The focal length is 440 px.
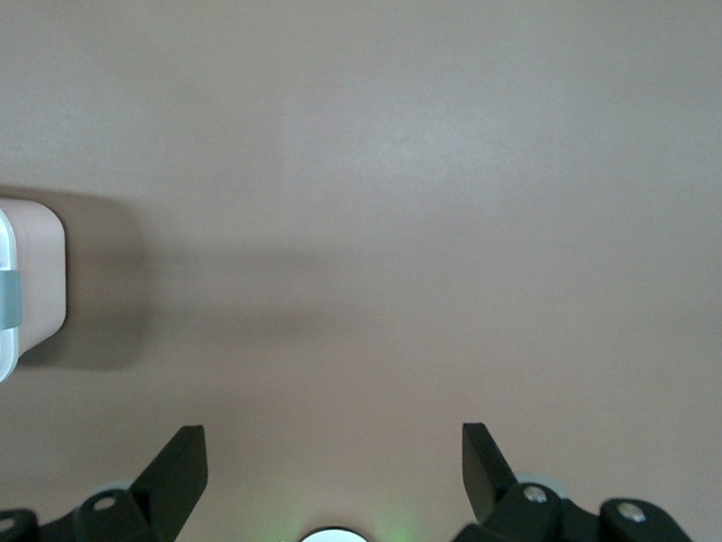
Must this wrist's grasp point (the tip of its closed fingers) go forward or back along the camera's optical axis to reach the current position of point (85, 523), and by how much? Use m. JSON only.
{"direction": "back", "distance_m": 0.066}

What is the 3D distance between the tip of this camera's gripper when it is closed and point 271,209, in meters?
0.483

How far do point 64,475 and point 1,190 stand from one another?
1.434ft

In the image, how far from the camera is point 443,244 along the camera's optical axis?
62.1 cm

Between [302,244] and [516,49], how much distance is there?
38.9 centimetres

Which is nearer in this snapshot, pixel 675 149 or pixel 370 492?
pixel 675 149

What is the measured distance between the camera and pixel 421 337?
0.644 meters

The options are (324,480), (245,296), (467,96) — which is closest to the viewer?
(467,96)

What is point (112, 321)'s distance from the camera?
0.632 m

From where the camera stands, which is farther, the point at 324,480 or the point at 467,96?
the point at 324,480

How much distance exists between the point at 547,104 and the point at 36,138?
69.5cm

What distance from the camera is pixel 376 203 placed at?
0.609 metres

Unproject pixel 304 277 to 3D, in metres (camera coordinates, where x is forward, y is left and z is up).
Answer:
(0.626, 0.085, -0.006)

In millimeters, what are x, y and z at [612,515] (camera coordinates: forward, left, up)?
(97, -56, -54)

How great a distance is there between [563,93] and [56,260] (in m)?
0.711

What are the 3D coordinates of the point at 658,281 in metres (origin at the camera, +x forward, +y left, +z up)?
(0.635, -0.432, -0.013)

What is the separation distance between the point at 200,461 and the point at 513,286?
1.843 ft

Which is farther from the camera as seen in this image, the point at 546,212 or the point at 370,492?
the point at 370,492

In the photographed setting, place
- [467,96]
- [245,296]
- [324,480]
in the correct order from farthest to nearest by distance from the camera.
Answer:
1. [324,480]
2. [245,296]
3. [467,96]

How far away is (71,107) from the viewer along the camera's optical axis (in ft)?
1.901

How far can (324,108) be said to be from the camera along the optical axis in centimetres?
58.6

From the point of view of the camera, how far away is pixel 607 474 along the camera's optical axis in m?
0.689

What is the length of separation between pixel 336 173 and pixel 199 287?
255 millimetres

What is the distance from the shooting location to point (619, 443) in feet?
2.230

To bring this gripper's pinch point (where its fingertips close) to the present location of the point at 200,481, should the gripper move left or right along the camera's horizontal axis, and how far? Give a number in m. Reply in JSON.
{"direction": "left", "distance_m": 0.049}

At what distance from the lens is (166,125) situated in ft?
1.923

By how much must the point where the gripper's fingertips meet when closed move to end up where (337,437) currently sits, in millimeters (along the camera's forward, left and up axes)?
(506, 29, -193)
